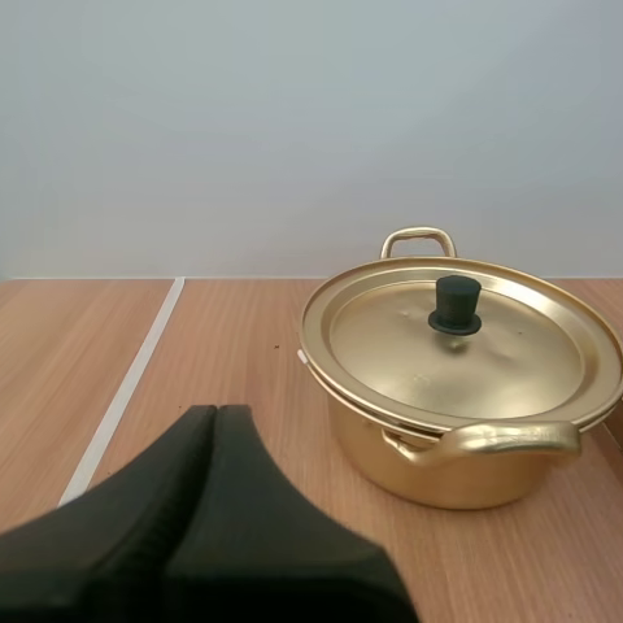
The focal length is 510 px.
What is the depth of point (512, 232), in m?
0.457
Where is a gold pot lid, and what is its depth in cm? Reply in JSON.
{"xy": [537, 357], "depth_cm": 25.5}
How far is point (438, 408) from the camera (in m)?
0.231
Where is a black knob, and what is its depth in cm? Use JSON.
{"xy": [454, 317], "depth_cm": 26.7}
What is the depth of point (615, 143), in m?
0.411
